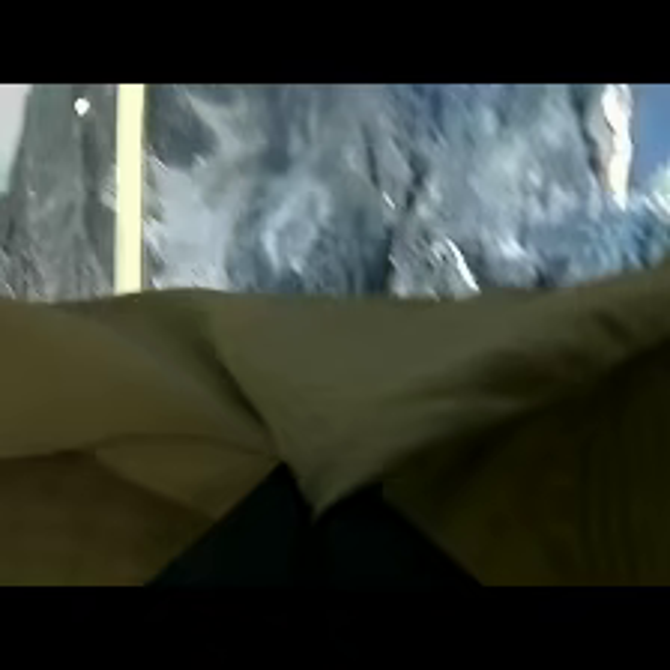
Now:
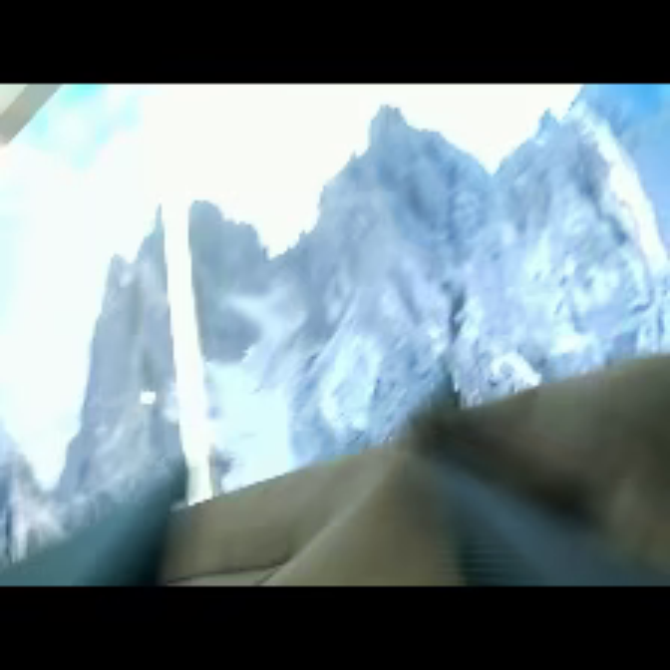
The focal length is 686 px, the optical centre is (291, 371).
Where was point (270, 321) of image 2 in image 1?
[228, 135]
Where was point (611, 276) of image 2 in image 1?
[569, 199]
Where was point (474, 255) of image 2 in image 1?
[451, 133]
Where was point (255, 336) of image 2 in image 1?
[210, 147]
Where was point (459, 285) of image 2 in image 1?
[427, 160]
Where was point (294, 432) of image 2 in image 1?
[231, 256]
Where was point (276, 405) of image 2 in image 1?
[218, 228]
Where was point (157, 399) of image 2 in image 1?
[94, 180]
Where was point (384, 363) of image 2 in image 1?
[333, 215]
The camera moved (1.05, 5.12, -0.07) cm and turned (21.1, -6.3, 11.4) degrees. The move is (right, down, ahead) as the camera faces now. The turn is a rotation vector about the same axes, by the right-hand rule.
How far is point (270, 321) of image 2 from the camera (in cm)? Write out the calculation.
In image 1: (228, 135)
Lens distortion: small
Without the rotation = (228, 135) rotated by (-21.1, 6.3, -11.4) degrees = (287, 404)
Shift in y = 404 − 321 = 83 px
Pixels from centre = 404 − 371 = 33 px
Depth = (focal length × move down − pixels from centre × move ahead) ÷ shift = (686 × 5.12 − 33 × (-0.07)) ÷ 83 = (3512.32 − (-2.31)) ÷ 83 = 3514.63 ÷ 83 = 42.3 cm
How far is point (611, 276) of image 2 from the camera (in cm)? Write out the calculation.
In image 1: (569, 199)
Lens distortion: small
Without the rotation = (569, 199) rotated by (-21.1, 6.3, -11.4) degrees = (633, 392)
Shift in y = 392 − 276 = 116 px
Pixels from centre = 392 − 371 = 21 px
Depth = (focal length × move down − pixels from centre × move ahead) ÷ shift = (686 × 5.12 − 21 × (-0.07)) ÷ 116 = (3512.32 − (-1.47)) ÷ 116 = 3513.79 ÷ 116 = 30.3 cm
